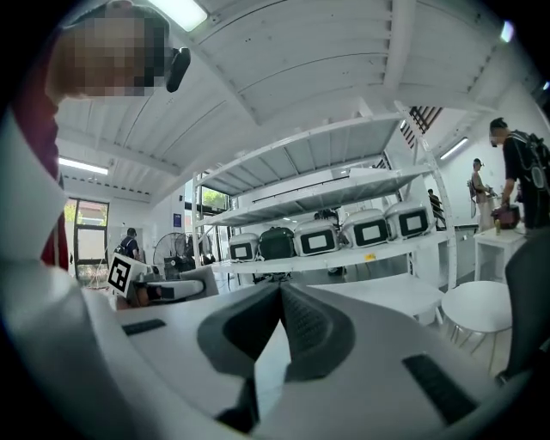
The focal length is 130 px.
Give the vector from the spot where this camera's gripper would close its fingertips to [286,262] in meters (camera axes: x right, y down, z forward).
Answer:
(0.055, 0.231, 0.703)

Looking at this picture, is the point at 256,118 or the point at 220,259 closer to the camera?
the point at 256,118

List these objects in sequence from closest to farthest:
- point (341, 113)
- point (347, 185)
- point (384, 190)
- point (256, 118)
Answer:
1. point (347, 185)
2. point (384, 190)
3. point (341, 113)
4. point (256, 118)

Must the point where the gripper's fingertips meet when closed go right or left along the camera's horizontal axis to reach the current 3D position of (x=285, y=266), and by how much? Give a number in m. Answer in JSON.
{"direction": "right", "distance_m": 0.048}

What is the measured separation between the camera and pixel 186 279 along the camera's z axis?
0.658 ft

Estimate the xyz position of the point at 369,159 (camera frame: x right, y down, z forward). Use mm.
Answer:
(978, -639, 1158)

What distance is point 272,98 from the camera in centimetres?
135.4

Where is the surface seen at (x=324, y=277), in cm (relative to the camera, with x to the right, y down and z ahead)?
(91.3, 118.2, 240.8)

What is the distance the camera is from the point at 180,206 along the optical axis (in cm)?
392.2

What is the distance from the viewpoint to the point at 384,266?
224.0 centimetres

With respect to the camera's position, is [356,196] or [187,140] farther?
[187,140]

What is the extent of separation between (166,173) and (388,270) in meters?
4.910

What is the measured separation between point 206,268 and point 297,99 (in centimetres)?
214.6

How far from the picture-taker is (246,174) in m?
1.273

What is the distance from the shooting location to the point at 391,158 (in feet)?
3.397

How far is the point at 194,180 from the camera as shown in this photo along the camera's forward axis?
1.230 metres

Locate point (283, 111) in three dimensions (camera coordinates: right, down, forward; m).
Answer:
(0.057, -1.523, 1.529)

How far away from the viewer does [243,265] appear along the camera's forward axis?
90.4 centimetres

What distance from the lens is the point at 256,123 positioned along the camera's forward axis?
1.583 meters

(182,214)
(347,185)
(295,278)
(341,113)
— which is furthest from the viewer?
(182,214)

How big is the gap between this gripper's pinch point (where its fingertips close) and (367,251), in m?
0.753

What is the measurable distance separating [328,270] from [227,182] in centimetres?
254.0

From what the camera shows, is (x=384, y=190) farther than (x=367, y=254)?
Yes

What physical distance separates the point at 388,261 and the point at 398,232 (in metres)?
2.640

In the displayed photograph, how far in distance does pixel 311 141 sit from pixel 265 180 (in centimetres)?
73.1

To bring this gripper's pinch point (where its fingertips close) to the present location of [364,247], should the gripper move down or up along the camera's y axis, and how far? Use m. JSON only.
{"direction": "down", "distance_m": 0.139}

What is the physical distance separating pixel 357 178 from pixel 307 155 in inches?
22.62
